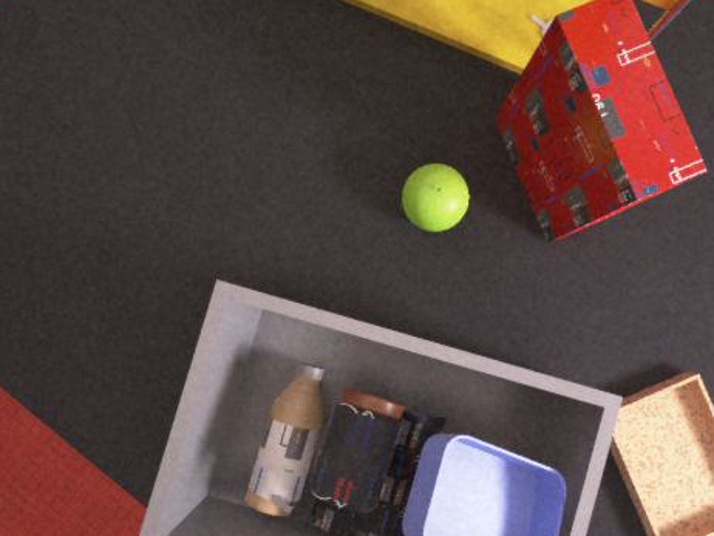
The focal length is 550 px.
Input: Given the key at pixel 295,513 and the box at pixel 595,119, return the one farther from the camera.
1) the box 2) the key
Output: 2) the key
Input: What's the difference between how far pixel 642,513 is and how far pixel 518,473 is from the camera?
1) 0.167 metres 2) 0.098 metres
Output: 2) 0.098 metres
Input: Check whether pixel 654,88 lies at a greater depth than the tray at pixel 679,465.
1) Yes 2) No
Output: 2) No
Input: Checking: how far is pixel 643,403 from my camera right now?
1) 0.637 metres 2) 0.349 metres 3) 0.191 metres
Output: 1) 0.637 metres
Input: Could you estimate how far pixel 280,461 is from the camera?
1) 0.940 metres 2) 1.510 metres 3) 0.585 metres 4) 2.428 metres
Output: 3) 0.585 metres
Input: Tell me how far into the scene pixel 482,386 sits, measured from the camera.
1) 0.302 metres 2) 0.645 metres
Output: 2) 0.645 metres
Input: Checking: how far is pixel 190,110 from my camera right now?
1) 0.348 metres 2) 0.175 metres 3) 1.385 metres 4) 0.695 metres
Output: 4) 0.695 metres
